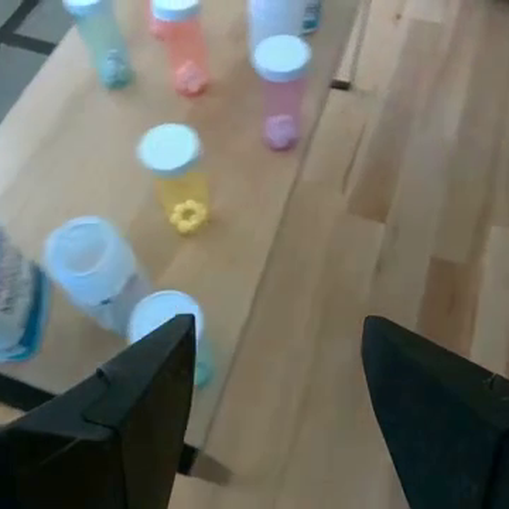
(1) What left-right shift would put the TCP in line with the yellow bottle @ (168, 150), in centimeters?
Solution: Estimate: 4.4 cm to the left.
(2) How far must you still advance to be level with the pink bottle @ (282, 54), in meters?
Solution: Around 0.149 m to go.
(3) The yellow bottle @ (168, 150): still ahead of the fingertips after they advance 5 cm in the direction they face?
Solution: Yes
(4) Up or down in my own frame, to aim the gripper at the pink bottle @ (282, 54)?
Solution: It's up in the gripper's frame.
